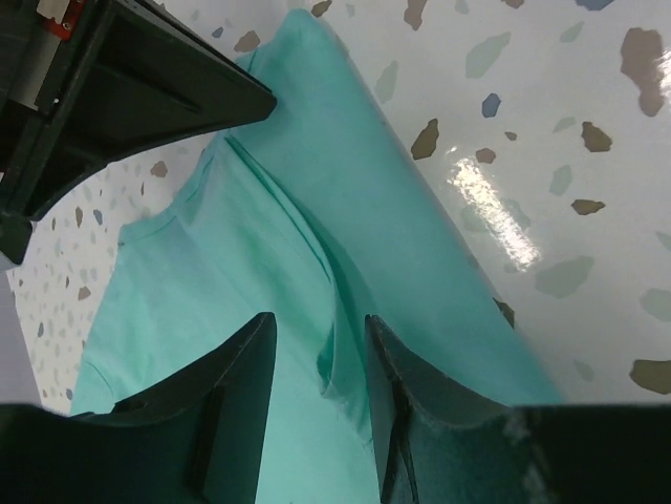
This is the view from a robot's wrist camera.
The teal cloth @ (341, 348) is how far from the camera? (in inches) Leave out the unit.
7.3
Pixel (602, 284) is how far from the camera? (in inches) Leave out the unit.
5.9
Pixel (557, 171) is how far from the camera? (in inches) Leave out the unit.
6.2
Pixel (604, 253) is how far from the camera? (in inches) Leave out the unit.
5.8
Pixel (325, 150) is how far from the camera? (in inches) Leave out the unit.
8.6
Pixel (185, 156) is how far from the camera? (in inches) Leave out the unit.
11.4
